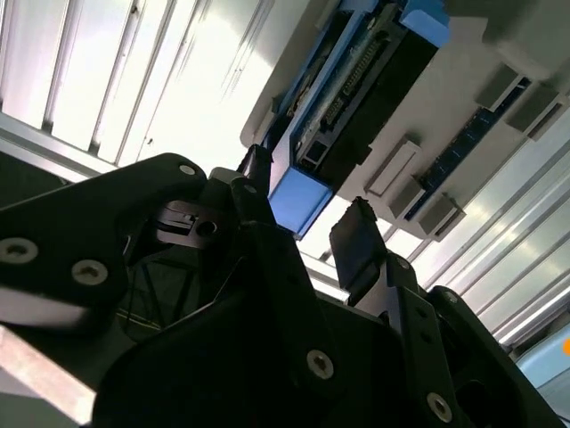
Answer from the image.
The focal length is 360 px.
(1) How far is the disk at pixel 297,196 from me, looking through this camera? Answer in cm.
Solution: 14.8
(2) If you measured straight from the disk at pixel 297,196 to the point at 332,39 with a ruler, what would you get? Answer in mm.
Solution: 135
